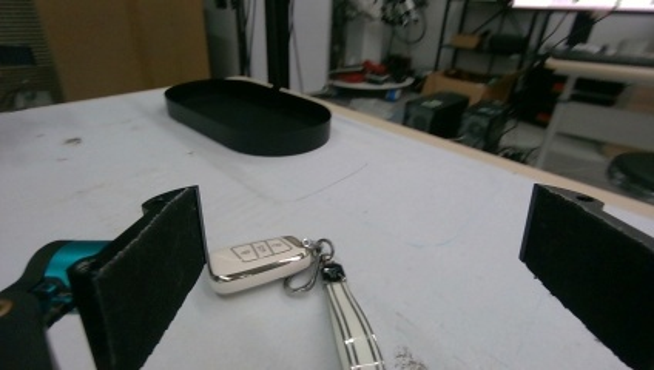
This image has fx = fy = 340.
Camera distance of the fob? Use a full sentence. The distance from the camera to the fob is 216mm.
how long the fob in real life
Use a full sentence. Based on the photo, the length of the fob is estimated at 68mm.
